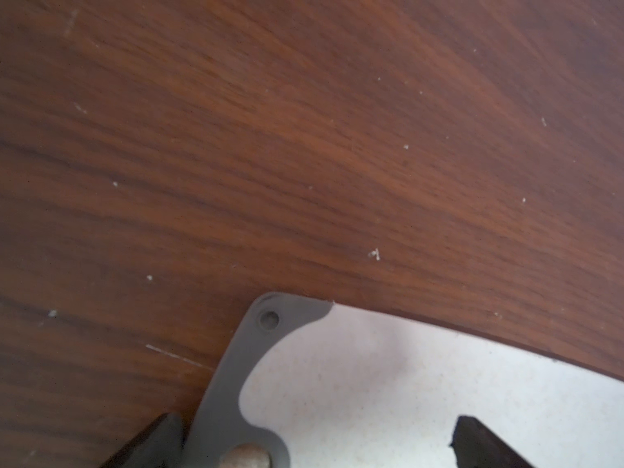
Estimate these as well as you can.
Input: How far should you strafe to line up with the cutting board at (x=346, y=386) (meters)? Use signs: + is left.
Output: -0.011
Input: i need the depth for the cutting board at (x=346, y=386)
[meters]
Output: 0.108
